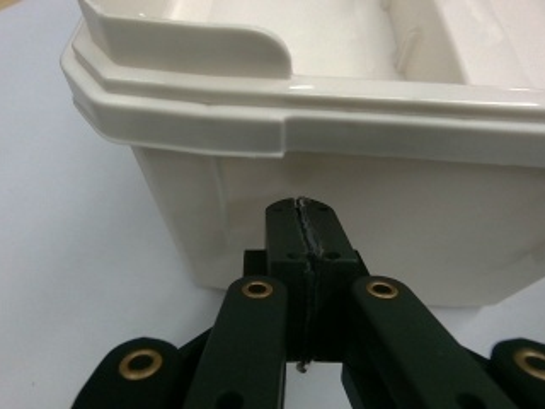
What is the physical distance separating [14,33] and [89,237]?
23.2 centimetres

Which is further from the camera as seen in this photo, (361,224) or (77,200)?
(77,200)

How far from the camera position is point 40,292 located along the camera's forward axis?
18.5cm

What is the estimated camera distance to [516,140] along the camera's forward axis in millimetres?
98

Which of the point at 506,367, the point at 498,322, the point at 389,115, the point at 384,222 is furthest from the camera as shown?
the point at 498,322

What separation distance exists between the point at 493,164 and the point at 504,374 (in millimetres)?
70

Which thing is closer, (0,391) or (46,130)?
(0,391)

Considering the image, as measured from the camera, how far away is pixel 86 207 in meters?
0.214

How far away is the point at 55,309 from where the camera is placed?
18.0cm

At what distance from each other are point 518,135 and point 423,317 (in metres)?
0.056

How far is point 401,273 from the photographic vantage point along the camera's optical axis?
0.162 metres

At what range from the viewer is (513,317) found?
0.607 ft

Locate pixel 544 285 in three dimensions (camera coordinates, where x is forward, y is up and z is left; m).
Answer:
(0.196, -0.042, -0.142)

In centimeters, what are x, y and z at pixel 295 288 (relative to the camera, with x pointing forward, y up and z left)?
(7.9, -1.8, -0.5)

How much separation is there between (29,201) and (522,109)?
24.0cm

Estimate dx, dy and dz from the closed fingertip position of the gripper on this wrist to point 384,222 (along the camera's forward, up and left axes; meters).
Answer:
(0.005, 0.002, -0.028)

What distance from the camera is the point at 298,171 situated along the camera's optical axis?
0.097 m

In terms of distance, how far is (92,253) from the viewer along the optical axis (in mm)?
197

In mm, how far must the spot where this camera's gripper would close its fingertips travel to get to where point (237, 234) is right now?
35

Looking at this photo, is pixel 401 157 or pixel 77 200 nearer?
pixel 401 157

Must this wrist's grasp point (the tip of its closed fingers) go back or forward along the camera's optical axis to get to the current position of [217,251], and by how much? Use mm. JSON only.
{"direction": "forward", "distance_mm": 46}

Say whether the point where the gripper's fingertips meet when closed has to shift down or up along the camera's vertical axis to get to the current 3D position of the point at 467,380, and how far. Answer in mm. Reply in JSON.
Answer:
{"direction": "down", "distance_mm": 17}

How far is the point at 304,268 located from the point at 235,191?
0.041 metres

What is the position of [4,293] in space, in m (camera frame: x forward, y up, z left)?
(0.183, -0.046, 0.137)

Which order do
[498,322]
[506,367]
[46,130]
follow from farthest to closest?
[46,130]
[498,322]
[506,367]

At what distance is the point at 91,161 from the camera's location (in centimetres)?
23.3
